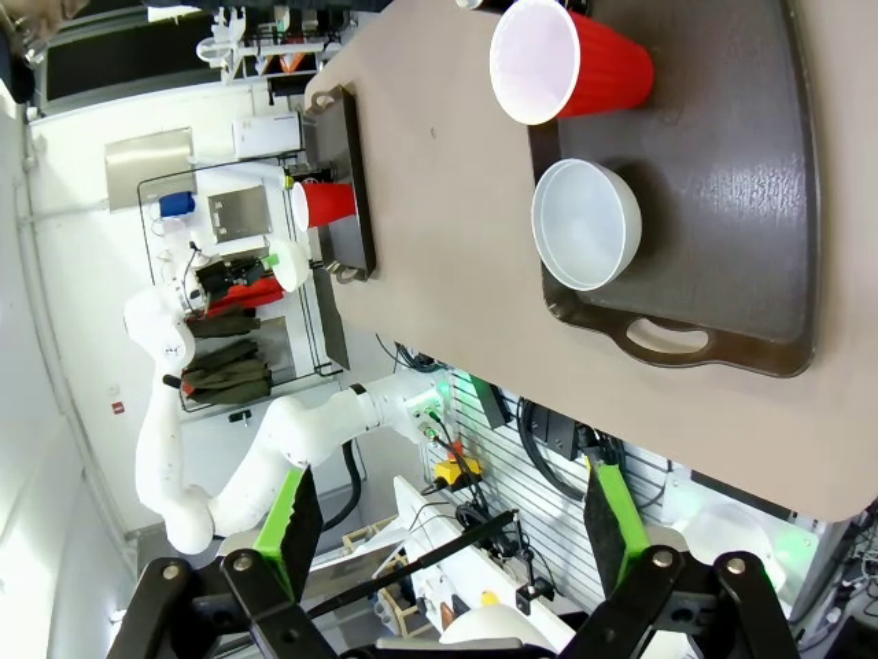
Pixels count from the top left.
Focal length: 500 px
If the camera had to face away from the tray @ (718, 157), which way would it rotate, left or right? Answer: left
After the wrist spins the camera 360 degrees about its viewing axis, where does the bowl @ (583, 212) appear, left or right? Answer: right
